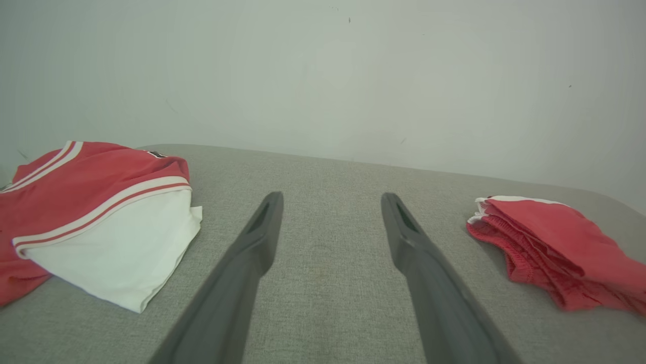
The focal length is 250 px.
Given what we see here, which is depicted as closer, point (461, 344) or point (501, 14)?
point (461, 344)

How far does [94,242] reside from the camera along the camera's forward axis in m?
0.22

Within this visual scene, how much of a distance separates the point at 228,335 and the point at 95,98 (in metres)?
0.80

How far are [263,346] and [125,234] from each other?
168 mm

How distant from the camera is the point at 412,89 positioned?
23.11 inches

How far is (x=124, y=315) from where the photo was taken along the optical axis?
181mm

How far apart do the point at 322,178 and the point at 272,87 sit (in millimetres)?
323

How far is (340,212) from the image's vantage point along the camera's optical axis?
12.23 inches

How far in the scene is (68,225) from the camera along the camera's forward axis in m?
0.22

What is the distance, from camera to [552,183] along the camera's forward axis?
0.71 metres

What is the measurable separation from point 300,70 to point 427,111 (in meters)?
0.33

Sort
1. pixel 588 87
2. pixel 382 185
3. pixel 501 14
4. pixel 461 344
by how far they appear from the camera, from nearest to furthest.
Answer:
pixel 461 344, pixel 382 185, pixel 501 14, pixel 588 87

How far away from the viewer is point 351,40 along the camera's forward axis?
539 millimetres

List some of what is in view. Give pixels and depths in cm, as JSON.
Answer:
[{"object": "red-and-white jersey", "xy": [101, 212], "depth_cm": 23.4}]

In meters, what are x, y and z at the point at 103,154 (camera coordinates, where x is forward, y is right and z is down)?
(0.276, -0.258, -0.043)

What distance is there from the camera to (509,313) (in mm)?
220

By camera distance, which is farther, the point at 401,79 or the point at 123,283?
the point at 401,79

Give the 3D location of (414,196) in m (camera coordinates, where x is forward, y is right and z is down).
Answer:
(0.370, 0.135, 0.007)
